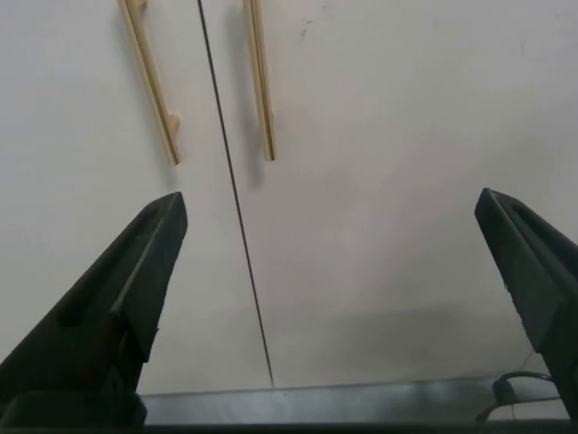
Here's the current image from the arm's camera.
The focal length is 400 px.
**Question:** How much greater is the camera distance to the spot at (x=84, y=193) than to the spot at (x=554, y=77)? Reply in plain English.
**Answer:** 71 millimeters farther.

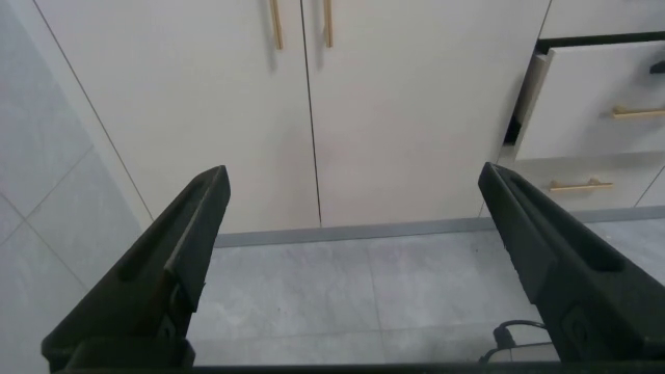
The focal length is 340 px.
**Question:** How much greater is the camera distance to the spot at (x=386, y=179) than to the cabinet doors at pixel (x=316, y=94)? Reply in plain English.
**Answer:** 145 millimeters farther.

